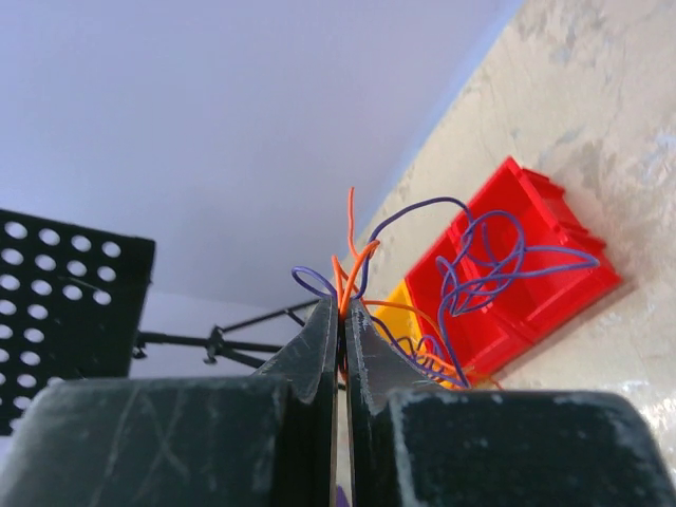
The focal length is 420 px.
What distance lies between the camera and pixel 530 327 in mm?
463

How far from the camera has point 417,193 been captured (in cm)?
79.4

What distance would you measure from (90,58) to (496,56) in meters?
0.648

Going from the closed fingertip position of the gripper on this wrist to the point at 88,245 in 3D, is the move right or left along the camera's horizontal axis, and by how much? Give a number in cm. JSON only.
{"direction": "left", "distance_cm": 40.3}

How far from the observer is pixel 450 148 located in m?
0.725

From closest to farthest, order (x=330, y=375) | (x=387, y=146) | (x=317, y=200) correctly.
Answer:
1. (x=330, y=375)
2. (x=387, y=146)
3. (x=317, y=200)

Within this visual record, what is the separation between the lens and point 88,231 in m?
0.640

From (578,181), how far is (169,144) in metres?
0.688

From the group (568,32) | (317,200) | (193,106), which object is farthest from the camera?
(317,200)

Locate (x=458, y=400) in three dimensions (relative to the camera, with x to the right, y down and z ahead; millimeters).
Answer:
(9, 11, 33)

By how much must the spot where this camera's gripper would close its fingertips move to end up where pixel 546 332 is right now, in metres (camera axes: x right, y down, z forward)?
(0.226, 0.063, 0.314)

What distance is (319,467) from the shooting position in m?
0.062

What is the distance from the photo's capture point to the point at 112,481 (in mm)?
29

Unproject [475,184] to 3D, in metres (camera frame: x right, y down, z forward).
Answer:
(0.203, -0.119, 0.650)

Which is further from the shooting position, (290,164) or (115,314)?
(290,164)

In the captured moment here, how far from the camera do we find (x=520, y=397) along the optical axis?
0.033 metres

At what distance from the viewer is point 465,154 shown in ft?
2.247

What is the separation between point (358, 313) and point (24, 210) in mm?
1011

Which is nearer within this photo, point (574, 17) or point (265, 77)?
point (574, 17)

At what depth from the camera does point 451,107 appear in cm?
74.3

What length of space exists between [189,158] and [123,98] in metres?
0.152

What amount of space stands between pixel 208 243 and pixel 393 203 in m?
0.453

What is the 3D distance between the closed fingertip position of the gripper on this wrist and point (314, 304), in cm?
82.8

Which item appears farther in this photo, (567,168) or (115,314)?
(115,314)

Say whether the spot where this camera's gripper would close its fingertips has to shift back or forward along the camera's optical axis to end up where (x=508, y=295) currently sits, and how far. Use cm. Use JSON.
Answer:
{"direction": "forward", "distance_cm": 34.7}

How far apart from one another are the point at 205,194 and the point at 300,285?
0.380 meters

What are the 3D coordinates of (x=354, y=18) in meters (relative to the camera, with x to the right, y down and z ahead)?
(0.012, -0.382, 0.651)
